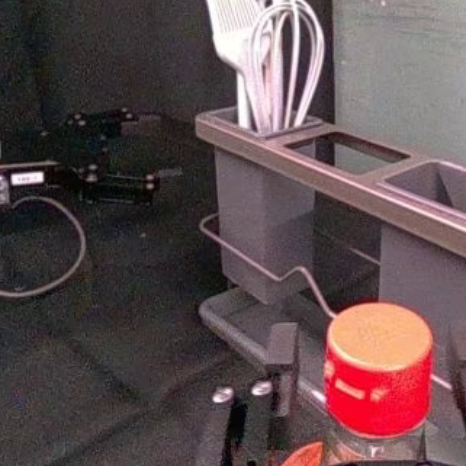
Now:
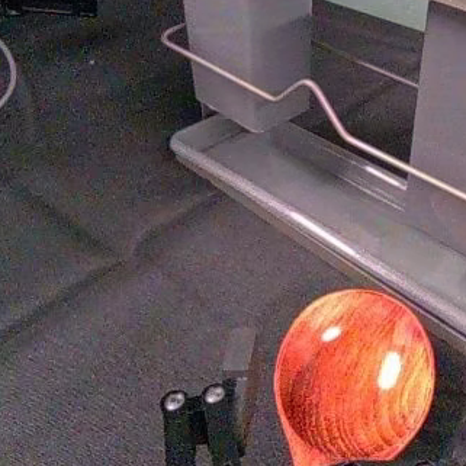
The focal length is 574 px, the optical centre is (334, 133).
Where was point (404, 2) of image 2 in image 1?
hidden
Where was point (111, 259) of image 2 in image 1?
[141, 407]
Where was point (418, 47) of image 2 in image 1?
hidden
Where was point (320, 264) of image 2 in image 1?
[311, 421]
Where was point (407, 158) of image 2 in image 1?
hidden
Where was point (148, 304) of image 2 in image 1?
[167, 448]
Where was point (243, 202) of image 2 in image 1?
[253, 363]
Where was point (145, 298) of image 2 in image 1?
[165, 442]
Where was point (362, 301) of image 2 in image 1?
hidden
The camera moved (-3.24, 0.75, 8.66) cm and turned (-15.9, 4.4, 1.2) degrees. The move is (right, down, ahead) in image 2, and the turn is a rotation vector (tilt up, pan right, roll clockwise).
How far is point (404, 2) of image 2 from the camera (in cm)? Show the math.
Match in image 1: hidden, so can't triangulate
Depth by eye ≈ 88.3 cm
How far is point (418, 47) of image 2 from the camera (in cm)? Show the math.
Match in image 1: hidden, so can't triangulate
Depth by eye ≈ 51.2 cm
